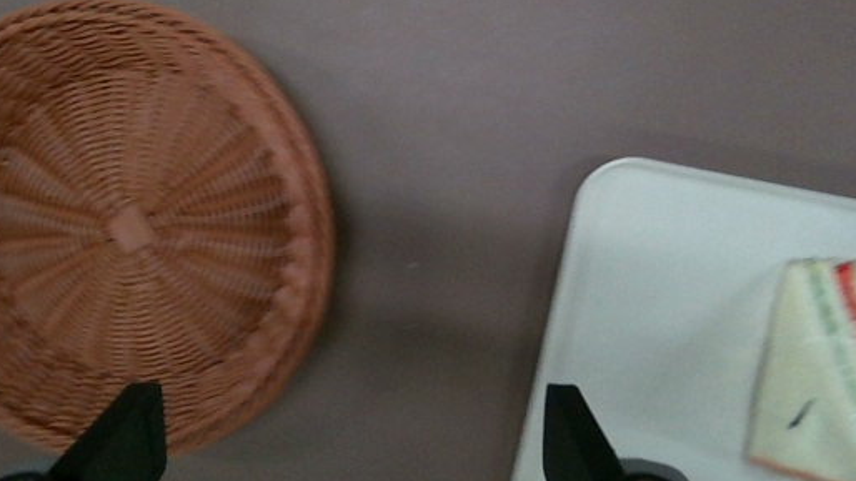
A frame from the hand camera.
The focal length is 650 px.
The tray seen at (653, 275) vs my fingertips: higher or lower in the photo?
Higher.
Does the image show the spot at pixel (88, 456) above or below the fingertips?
Below.
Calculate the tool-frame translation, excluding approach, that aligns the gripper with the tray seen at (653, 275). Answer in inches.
7.0 inches to the right, then 2.0 inches down.
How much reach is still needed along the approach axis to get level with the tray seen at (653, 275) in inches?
10.2 inches.
